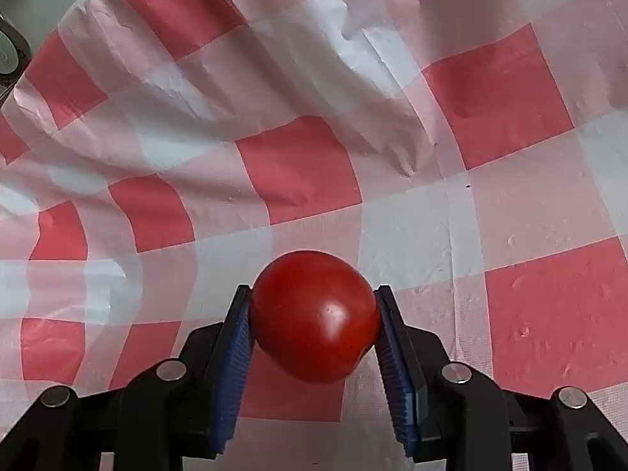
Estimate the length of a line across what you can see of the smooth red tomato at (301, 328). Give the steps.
Physical size ≈ 3.3 cm
Endpoints: (277, 364), (347, 264)
Size in pixels = sqrt((347 - 277)^2 + (364 - 264)^2) = 122 px
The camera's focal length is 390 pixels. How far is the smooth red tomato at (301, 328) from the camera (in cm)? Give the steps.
Depth = focal length * physical size / size in pixels = 390 * 3.3 / 122 = 10.5 cm
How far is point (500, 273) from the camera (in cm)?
13.5
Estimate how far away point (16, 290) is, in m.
0.248
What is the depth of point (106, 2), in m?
0.151
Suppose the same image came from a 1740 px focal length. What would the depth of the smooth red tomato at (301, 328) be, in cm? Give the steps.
Depth = focal length * physical size / size in pixels = 1740 * 3.3 / 122 = 47.1 cm
